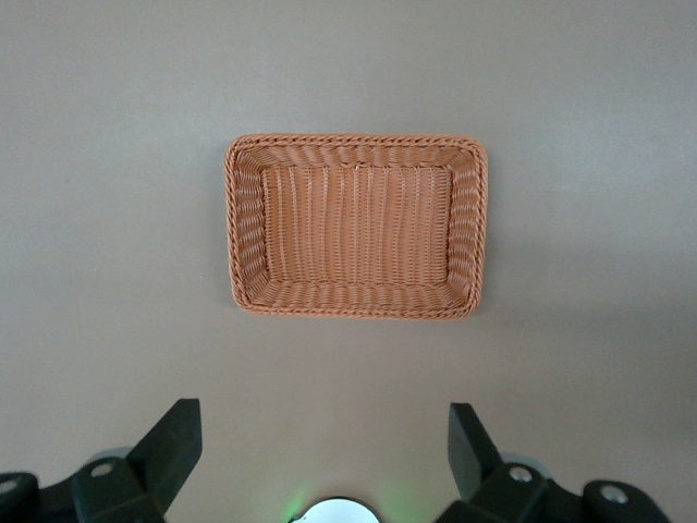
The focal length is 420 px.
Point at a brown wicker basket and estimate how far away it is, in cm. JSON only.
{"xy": [364, 226], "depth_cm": 62.5}
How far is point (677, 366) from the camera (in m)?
0.642
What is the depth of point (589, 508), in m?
0.094
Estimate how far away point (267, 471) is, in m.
0.713
